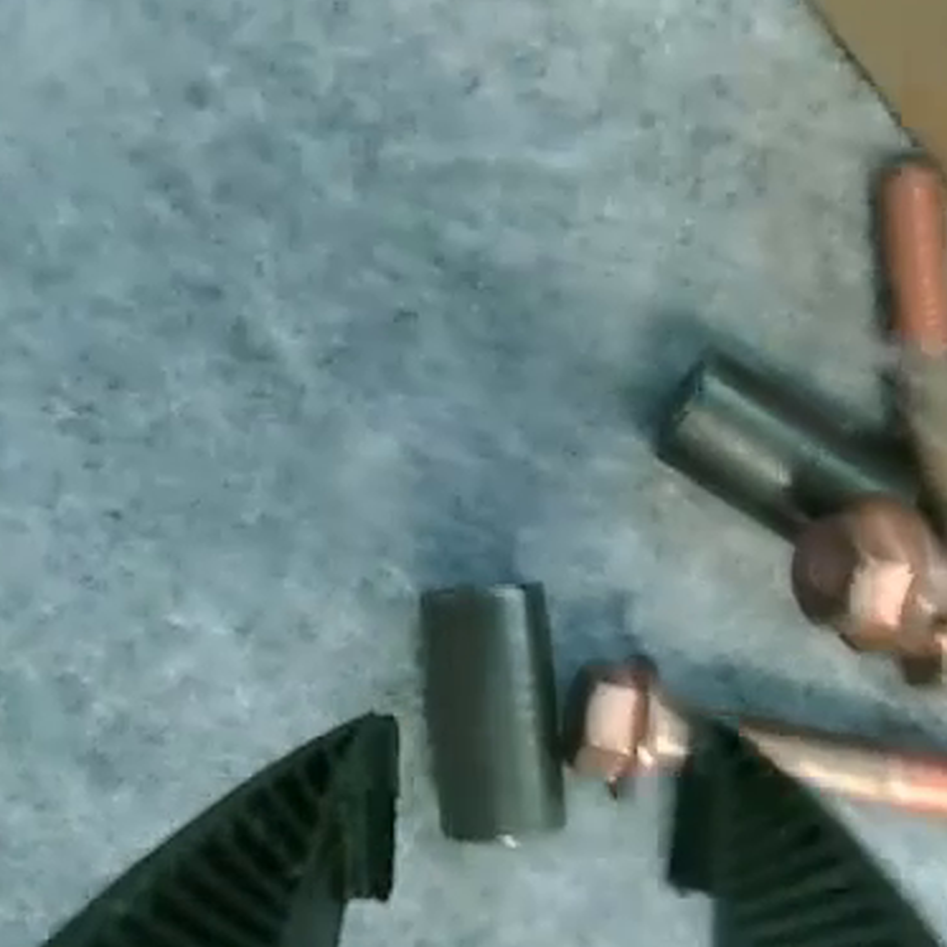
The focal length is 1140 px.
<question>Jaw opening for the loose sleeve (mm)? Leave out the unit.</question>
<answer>18</answer>
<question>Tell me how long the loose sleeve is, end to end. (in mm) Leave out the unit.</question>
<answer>34</answer>
